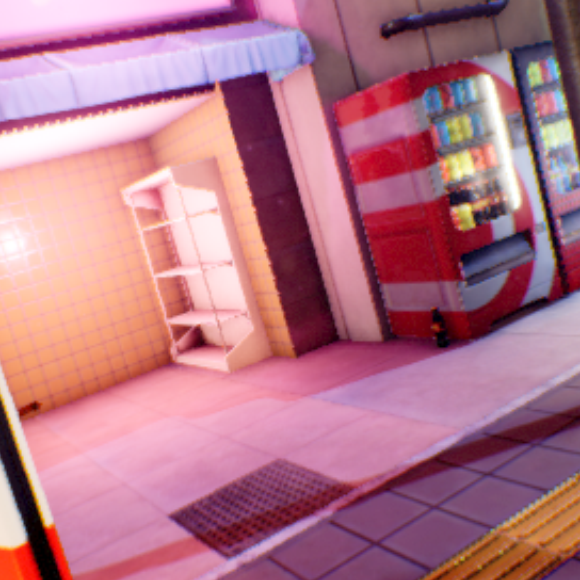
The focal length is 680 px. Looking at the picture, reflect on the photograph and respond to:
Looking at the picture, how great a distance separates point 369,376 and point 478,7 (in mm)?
3697

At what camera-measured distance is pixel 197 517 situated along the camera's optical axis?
358 cm

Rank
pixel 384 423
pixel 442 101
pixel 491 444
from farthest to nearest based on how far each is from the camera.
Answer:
pixel 442 101
pixel 384 423
pixel 491 444

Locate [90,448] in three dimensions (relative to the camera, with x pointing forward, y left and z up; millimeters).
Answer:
(5252, 1587, -1255)

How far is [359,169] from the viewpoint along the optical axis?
578cm

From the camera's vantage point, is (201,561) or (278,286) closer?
(201,561)

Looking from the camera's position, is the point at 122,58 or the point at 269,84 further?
the point at 269,84

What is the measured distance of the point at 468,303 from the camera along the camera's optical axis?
5.34 meters

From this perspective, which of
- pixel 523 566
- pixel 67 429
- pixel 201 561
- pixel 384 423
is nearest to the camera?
pixel 523 566

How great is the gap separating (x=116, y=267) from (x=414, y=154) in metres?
3.63

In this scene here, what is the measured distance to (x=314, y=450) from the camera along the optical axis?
160 inches

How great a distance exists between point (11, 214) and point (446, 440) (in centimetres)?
503

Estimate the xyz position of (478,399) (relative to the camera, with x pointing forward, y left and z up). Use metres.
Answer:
(4.21, -1.11, -0.66)

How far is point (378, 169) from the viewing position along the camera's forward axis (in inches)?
220

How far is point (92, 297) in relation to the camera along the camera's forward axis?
7.20 meters

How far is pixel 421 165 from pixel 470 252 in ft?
2.69

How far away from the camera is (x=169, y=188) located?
731cm

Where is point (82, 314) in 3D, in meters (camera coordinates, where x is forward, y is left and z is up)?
(7.14, 2.25, -0.27)

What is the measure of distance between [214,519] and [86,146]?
460cm

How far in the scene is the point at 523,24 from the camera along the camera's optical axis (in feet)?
23.5

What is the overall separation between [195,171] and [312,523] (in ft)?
12.9

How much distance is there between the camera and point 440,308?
217 inches

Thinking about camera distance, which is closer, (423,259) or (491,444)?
(491,444)
